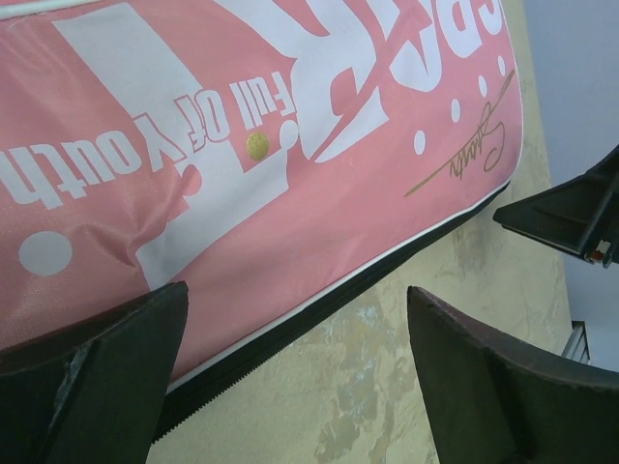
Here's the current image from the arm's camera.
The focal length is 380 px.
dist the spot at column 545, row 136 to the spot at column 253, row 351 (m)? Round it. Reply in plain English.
The distance separating the spot at column 545, row 136 and the spot at column 253, row 351 is roughly 0.66 m.

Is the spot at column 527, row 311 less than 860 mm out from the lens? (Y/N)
Y

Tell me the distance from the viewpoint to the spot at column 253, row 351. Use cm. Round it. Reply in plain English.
In camera coordinates, the spot at column 253, row 351 has a depth of 17 cm.

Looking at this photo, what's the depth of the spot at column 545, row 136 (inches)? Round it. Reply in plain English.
In camera coordinates, the spot at column 545, row 136 has a depth of 25 in.

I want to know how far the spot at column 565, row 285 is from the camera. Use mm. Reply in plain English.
The z-distance from the camera to the spot at column 565, row 285 is 628 mm.

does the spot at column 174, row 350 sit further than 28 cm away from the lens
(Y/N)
N

